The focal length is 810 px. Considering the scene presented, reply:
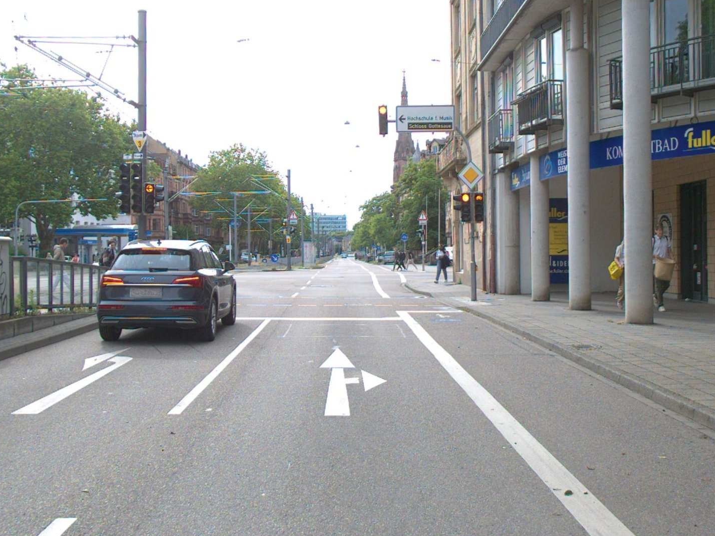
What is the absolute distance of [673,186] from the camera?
2208 centimetres

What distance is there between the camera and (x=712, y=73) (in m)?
15.8

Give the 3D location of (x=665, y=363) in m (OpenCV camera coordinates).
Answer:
(3.83, 1.13, 10.04)

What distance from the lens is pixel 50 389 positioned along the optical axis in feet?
29.3

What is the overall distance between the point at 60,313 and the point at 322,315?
6.01 meters

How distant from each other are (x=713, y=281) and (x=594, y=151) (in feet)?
14.3

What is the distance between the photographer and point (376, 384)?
30.6 ft

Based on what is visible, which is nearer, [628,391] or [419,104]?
[628,391]

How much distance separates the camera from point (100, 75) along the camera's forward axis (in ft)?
77.4

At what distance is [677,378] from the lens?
888 cm

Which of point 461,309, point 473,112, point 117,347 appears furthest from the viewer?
point 473,112

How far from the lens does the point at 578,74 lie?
60.9 feet

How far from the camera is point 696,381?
28.5 ft

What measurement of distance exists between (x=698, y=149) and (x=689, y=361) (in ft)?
26.1

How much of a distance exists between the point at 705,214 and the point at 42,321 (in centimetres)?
1622

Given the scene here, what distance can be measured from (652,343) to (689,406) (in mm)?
4396

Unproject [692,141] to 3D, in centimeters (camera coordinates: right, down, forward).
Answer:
(696, -252, 1673)

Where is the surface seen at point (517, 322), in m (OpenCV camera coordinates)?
(3.11, 1.01, 15.67)

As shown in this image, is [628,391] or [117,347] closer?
[628,391]

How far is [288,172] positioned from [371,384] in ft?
183

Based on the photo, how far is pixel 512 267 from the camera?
85.7 ft

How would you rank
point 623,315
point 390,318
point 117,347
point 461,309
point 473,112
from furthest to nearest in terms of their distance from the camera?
point 473,112 → point 461,309 → point 390,318 → point 623,315 → point 117,347

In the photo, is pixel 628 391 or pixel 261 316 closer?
pixel 628 391
